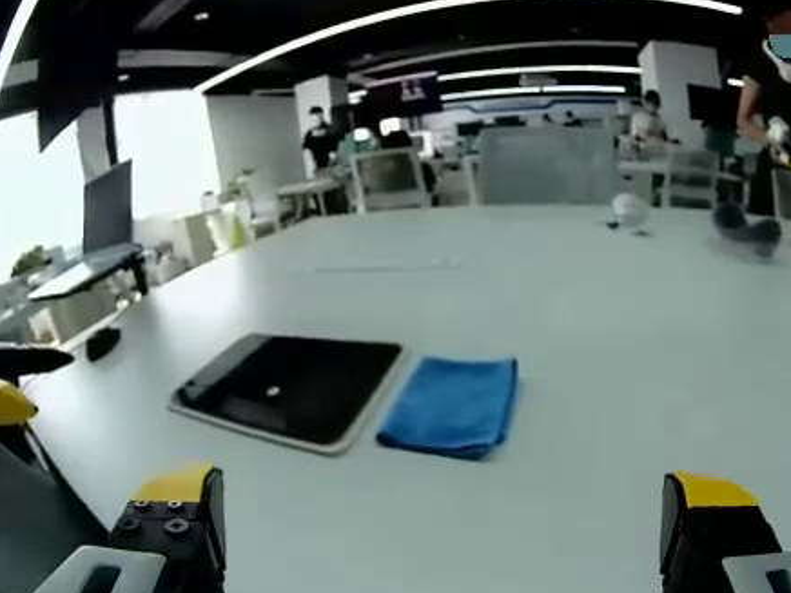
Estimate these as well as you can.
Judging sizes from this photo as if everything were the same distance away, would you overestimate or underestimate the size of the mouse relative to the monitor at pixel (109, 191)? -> overestimate
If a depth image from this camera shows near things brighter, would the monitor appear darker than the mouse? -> yes
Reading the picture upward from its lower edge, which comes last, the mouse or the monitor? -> the monitor
